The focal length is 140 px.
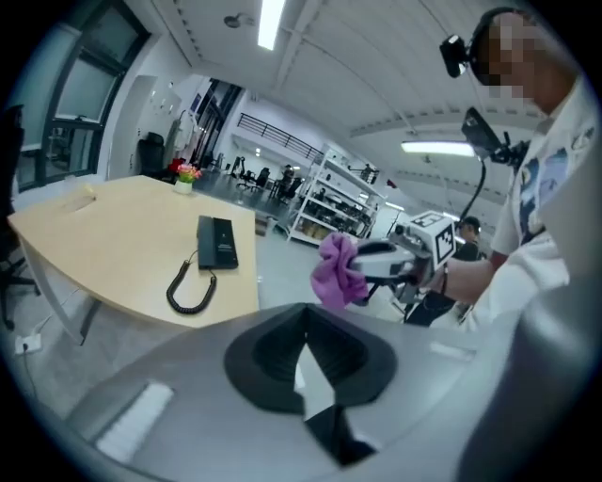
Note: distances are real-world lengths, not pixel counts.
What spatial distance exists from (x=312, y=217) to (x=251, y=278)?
258.8 centimetres

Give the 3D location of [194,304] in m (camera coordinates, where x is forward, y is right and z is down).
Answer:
(0.244, -0.233, 0.147)

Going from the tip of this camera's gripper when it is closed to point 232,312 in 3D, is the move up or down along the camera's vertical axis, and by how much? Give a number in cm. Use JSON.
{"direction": "down", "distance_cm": 11.8}

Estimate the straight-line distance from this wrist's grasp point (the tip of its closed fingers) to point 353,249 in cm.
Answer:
11.2

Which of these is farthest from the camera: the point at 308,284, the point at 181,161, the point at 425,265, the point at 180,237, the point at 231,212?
the point at 181,161

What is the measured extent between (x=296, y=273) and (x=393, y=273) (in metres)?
1.838

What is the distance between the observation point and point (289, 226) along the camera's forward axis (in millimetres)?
3036

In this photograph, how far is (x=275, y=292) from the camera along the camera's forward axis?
142.3cm

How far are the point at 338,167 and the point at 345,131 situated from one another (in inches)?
42.36

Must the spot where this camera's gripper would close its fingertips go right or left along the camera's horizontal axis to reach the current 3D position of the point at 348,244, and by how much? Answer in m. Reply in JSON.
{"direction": "right", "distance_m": 0.056}

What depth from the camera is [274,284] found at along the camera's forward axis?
1528 millimetres

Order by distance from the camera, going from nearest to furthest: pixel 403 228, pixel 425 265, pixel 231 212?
pixel 425 265
pixel 403 228
pixel 231 212

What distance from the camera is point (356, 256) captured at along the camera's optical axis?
0.643 feet

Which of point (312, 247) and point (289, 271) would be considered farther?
point (312, 247)

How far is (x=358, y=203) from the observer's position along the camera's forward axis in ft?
10.073

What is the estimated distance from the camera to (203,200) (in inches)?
33.03

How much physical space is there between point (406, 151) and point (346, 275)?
2.716 metres

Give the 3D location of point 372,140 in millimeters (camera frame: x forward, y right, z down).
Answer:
(2630, 1563, -2135)

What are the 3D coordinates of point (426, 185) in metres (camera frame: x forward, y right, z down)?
(2.906, 3.234, -1.321)

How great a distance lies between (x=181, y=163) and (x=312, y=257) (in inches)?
149.93

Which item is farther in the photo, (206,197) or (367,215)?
(367,215)

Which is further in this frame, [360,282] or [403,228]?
[403,228]

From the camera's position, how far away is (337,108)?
7.030 ft

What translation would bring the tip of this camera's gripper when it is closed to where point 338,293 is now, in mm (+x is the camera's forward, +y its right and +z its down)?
(77, 41, 26)

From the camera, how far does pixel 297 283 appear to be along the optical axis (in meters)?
1.729

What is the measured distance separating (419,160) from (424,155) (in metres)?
0.772

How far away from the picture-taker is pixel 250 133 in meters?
5.410
